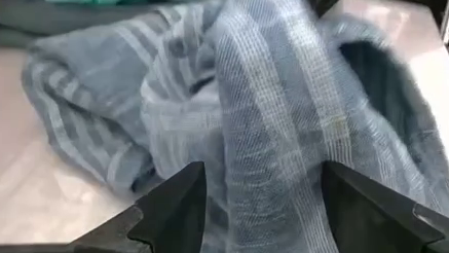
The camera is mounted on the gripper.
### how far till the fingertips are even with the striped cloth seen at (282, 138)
5 millimetres

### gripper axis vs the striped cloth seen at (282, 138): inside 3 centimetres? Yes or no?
Yes

